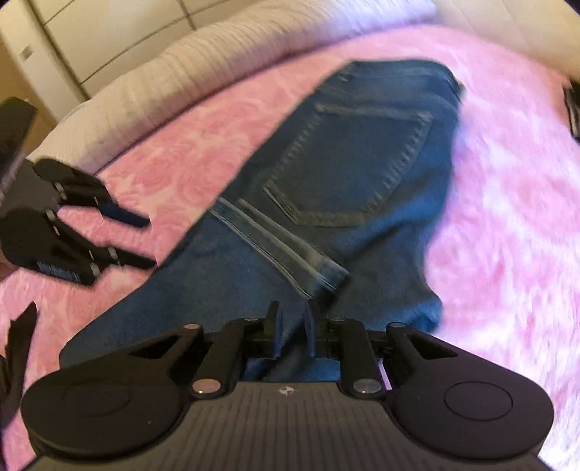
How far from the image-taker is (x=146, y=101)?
55.3cm

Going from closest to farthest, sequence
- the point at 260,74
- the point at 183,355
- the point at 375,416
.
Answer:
the point at 375,416, the point at 183,355, the point at 260,74

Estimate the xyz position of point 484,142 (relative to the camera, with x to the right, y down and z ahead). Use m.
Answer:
(0.268, -0.141, 0.270)

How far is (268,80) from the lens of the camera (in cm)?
54.6

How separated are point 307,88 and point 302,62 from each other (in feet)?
0.542

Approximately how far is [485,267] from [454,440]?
0.220 m

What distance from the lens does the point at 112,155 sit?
59.3 cm

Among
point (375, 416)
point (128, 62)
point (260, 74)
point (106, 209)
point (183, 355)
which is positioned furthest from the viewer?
point (128, 62)

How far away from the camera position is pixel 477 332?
0.171 m

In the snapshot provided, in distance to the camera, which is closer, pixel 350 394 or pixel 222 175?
pixel 350 394

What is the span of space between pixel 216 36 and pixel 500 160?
0.729 meters

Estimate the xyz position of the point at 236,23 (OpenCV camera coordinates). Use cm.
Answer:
(-14.1, -63.7, 55.9)

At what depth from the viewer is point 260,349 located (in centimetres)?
9.4

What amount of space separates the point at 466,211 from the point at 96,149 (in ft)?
2.682

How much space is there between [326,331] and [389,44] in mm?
748

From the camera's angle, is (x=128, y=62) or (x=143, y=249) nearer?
(x=143, y=249)

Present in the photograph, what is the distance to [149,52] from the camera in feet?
4.244

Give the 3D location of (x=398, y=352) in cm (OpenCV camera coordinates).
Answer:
(3.5, 3.2, 7.3)

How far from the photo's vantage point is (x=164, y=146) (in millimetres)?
530

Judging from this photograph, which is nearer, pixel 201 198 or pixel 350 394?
pixel 350 394

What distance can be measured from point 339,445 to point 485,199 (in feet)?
0.967

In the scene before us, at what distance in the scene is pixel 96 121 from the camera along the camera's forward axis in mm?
586

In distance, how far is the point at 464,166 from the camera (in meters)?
0.259
